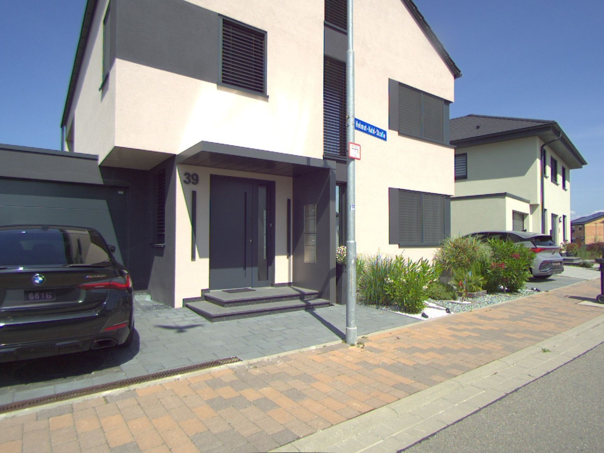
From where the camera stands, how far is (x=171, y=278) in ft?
21.7

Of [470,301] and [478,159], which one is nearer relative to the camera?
[470,301]

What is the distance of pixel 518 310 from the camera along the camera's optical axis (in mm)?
6918

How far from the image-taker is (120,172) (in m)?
7.90

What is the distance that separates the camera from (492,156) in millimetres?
18285

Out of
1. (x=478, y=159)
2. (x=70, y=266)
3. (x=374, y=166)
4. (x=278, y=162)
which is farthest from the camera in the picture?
(x=478, y=159)

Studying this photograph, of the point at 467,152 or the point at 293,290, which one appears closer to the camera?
the point at 293,290

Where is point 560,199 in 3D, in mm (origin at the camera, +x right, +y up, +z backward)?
(15523, 1530, -22698)

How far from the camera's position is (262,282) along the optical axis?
7.93 meters

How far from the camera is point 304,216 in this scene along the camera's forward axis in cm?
827

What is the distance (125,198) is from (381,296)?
232 inches

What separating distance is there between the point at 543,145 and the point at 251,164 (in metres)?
17.4

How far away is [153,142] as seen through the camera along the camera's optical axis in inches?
256

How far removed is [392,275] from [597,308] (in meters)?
4.13

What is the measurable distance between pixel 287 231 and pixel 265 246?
56 cm

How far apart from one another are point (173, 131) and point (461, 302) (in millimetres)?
6492

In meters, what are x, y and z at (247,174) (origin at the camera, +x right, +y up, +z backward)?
(-1.12, 1.01, -7.56)

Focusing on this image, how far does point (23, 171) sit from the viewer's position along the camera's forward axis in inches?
274

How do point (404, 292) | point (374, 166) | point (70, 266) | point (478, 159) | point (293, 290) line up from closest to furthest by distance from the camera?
1. point (70, 266)
2. point (404, 292)
3. point (293, 290)
4. point (374, 166)
5. point (478, 159)

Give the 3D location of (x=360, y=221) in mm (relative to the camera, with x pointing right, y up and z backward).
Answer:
(1477, 125, -9461)

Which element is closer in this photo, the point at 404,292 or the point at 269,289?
the point at 404,292

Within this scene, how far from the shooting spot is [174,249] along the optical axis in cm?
664

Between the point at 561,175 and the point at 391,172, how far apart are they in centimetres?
1902
